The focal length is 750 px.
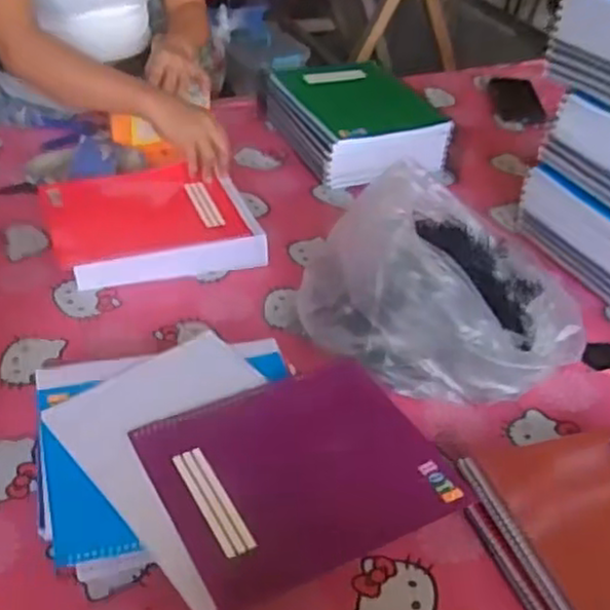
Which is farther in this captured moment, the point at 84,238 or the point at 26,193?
the point at 26,193

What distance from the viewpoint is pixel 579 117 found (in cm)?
98.2

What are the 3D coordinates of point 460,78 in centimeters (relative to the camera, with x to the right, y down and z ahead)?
(31.0, -45.5, 159.1)

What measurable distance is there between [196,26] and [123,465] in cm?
96.3

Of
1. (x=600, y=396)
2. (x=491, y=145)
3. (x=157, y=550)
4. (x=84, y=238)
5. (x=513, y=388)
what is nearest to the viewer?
(x=157, y=550)

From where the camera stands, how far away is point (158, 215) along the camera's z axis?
3.464 ft

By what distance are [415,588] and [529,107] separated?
1126 millimetres

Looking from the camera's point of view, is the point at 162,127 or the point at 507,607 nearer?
the point at 507,607

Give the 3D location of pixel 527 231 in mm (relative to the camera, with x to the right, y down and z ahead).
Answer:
(313, -102, 1112)

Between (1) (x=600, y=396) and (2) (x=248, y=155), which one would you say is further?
(2) (x=248, y=155)

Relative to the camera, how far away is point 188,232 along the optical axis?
1022 millimetres

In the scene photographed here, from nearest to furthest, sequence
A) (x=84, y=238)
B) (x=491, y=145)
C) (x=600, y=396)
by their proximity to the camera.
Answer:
1. (x=600, y=396)
2. (x=84, y=238)
3. (x=491, y=145)

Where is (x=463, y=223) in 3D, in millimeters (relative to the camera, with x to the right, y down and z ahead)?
(192, -98, 952)

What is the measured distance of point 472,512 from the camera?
28.07 inches

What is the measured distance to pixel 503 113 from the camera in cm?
157.0

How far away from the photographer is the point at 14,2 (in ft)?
3.50

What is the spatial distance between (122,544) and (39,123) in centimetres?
94.7

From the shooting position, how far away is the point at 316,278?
90.3cm

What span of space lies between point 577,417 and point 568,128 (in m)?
0.38

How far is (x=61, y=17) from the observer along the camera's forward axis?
1206 millimetres

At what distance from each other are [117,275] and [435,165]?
557mm

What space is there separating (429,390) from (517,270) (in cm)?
18.5

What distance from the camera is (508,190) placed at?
1.26 m
